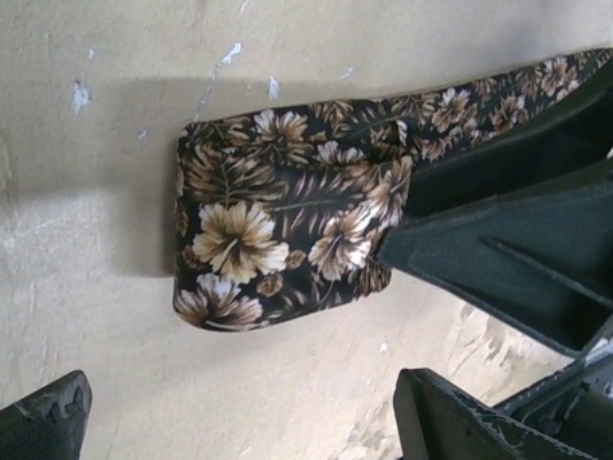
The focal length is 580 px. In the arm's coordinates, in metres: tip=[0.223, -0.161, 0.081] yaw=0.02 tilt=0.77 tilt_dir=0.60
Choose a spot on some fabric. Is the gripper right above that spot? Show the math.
Fabric: pixel (293, 172)
Spot straight below the gripper: (127, 287)
Gap right in the picture: about 0.035 m
Gap up in the picture: about 0.044 m
Picture right, in the arm's axes = (cos(yaw), sin(yaw)) = (cos(0.02), sin(0.02)) = (1.000, 0.020)
Picture up, in the arm's axes = (-sin(yaw), cos(yaw)) = (-0.020, 1.000)
Move = gap right * picture right + gap up * picture up = 0.035 * (1.000, 0.020) + 0.044 * (-0.020, 1.000) = (0.034, 0.045) m
New position = tip + move = (0.223, -0.161) + (0.034, 0.045) = (0.257, -0.116) m
Length of the move = sqrt(0.034^2 + 0.045^2) = 0.056 m
Lined up (within 0.02 m)? 0.056 >= 0.02, so no
